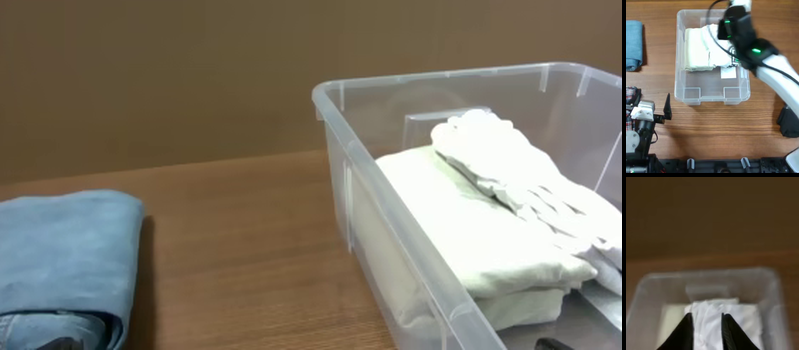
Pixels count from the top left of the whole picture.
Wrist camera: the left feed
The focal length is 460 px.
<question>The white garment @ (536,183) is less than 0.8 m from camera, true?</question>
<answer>yep</answer>
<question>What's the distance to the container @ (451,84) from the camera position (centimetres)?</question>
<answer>The container @ (451,84) sits about 44.9 cm away.</answer>
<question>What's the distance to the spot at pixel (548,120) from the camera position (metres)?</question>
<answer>Looks like 0.484 m.</answer>
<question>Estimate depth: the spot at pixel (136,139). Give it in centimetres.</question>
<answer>I'd say 58.9 cm.</answer>
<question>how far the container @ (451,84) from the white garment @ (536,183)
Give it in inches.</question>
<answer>Around 6.0 in.</answer>
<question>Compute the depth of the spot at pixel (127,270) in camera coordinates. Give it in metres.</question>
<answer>0.353 m from the camera.</answer>
